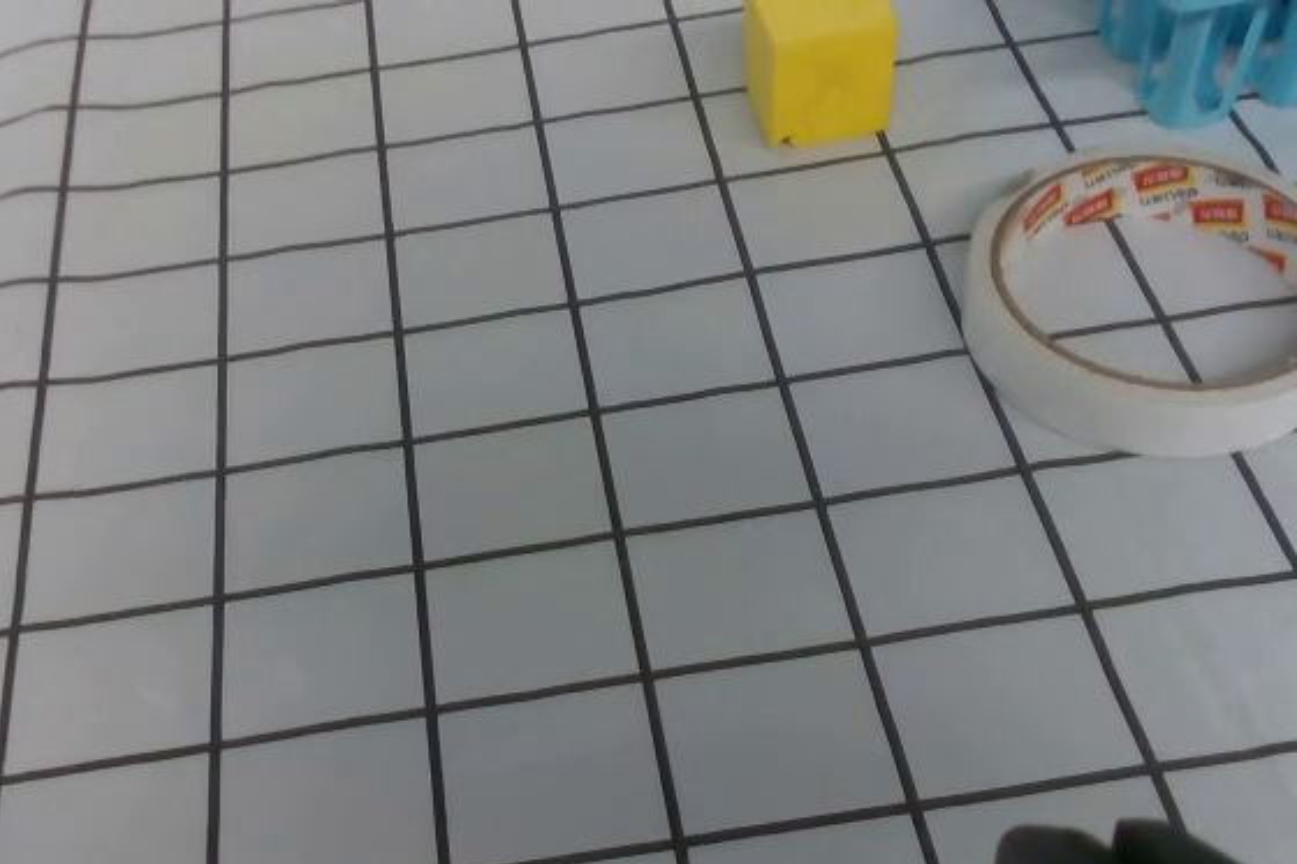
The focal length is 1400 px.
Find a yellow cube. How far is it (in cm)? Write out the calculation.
Location: (821, 56)
Edge pixels: (746, 72), (892, 72)
Size in the image = 892 - 746 = 146 px
True size ≈ 4.5 cm
Depth = focal length · true size / size in the image = 1400 · 4.5 / 146 = 43.2 cm
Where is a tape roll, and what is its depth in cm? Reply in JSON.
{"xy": [1108, 406], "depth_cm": 34.2}
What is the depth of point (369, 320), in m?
0.405
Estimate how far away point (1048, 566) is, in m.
0.332
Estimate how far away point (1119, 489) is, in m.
0.343
